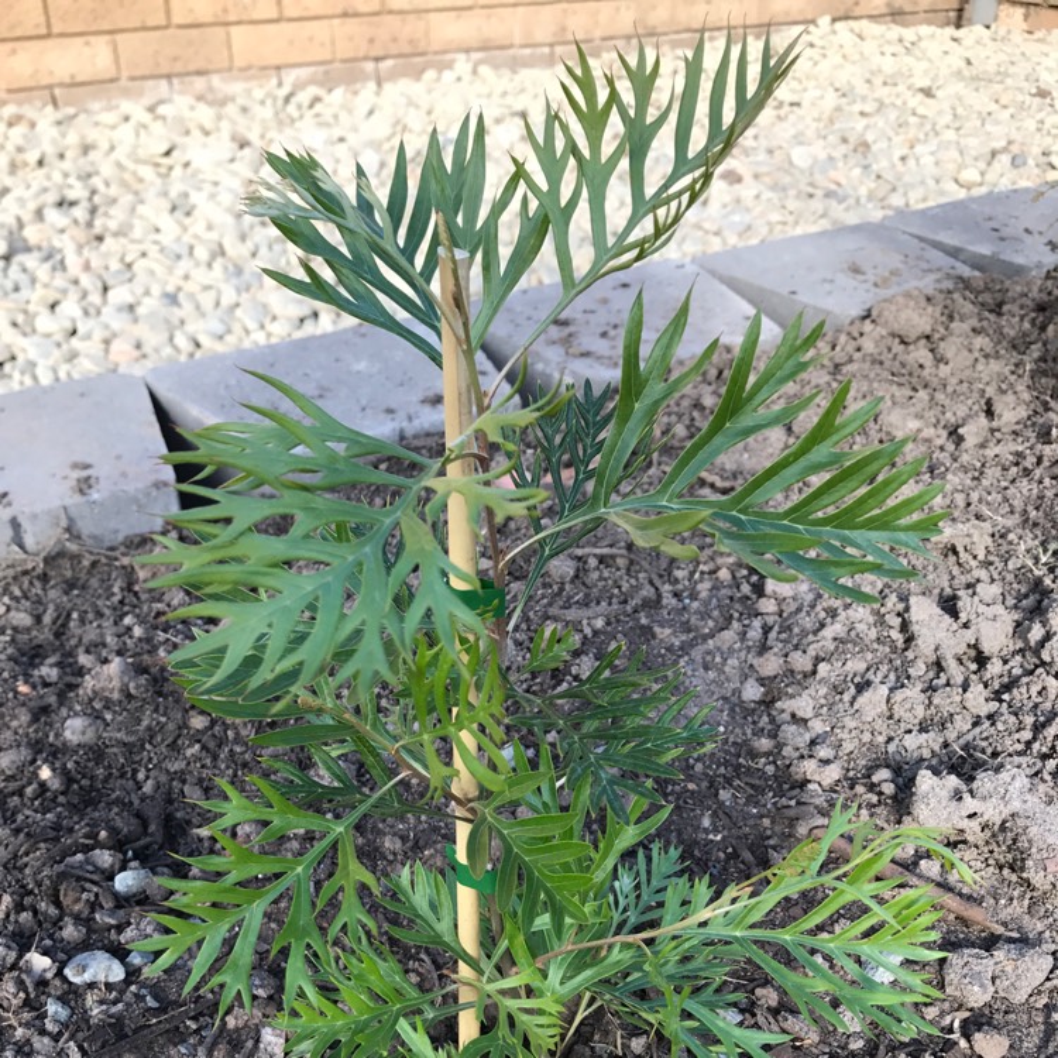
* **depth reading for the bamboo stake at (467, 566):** 1.0 meters
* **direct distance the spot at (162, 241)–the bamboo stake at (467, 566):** 1.8 meters
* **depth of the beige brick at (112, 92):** 3.0 meters
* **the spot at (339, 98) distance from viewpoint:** 3.1 meters
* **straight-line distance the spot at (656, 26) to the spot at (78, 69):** 1.1 meters
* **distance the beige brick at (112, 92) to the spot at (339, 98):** 0.4 meters
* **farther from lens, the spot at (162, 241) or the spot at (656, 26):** The spot at (656, 26)
